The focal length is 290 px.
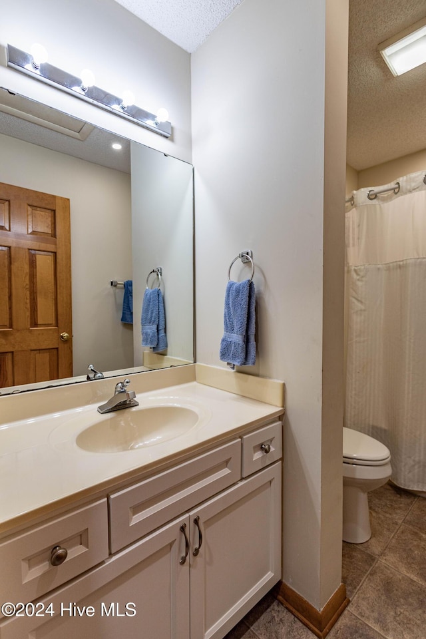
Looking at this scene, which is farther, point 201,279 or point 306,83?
point 201,279

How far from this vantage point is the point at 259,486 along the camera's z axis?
3.54ft

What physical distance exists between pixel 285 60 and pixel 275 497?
1702 millimetres

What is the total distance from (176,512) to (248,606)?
1.94 ft

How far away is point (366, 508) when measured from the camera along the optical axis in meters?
1.54

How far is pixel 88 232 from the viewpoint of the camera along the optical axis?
4.17 feet

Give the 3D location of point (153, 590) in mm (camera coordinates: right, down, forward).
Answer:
(-160, 730, 792)

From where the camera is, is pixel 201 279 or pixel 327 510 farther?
pixel 201 279

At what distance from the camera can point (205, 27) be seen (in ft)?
4.68

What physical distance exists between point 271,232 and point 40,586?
4.09ft

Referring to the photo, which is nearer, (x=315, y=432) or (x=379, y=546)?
(x=315, y=432)

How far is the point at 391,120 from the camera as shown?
6.43 ft

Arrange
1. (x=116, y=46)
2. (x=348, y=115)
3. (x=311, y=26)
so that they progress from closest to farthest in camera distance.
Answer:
(x=311, y=26), (x=116, y=46), (x=348, y=115)

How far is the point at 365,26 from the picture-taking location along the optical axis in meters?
1.34

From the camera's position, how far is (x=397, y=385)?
202cm

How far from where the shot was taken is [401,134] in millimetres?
2115

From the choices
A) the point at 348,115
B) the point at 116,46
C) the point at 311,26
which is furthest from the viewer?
the point at 348,115

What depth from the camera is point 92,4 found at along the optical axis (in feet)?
3.99

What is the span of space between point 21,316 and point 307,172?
3.89 feet

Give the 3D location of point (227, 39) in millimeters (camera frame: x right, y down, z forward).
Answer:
(67, -1313, 1380)

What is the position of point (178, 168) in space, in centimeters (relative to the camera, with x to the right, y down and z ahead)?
(-19, -80, 157)

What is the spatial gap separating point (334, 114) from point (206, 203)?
26.6 inches

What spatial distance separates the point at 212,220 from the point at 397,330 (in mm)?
1491
